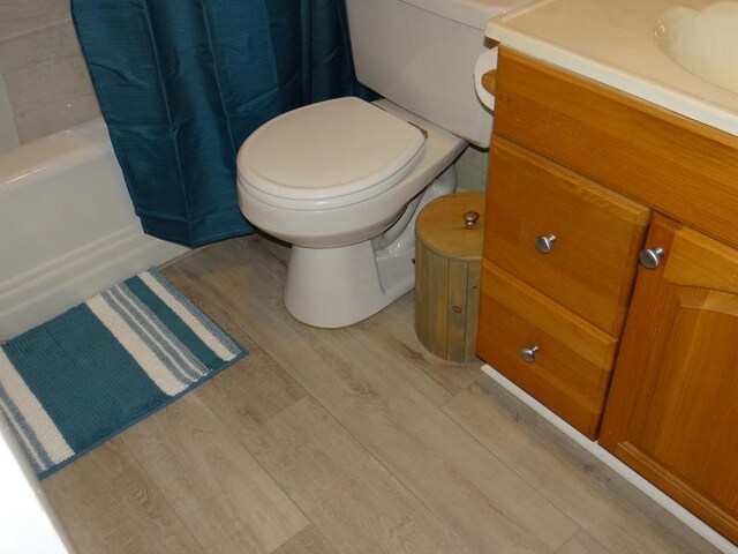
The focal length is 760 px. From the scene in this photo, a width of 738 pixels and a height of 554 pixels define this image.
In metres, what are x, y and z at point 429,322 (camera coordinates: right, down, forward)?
(0.13, 0.10, 1.68)

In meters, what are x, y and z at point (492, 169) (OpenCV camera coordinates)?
(0.21, -0.19, 1.30)

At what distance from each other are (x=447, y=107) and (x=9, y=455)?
1.36m

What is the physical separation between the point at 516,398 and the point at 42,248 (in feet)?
3.83

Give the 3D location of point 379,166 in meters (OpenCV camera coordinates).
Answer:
(0.02, -0.22, 1.54)

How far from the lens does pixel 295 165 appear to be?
156 centimetres

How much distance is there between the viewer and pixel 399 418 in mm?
1592

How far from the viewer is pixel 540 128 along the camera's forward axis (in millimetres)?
1169

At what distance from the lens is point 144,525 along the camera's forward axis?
1.43m

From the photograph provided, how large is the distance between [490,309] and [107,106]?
0.94 meters

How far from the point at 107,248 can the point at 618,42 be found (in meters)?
1.35

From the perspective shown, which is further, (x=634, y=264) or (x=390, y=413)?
(x=390, y=413)

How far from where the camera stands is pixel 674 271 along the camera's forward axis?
3.50 ft

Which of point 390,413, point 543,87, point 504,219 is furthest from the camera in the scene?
point 390,413

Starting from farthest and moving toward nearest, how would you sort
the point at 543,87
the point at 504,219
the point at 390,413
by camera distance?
the point at 390,413 → the point at 504,219 → the point at 543,87

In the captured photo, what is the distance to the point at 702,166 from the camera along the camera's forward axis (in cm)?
96

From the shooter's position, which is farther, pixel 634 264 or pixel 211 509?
pixel 211 509

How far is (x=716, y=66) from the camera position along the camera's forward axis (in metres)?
1.20

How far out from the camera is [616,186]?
110cm

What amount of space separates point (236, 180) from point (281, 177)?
26cm

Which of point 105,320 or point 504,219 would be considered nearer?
point 504,219

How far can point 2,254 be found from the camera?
176cm

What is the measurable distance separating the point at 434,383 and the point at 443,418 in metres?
0.10
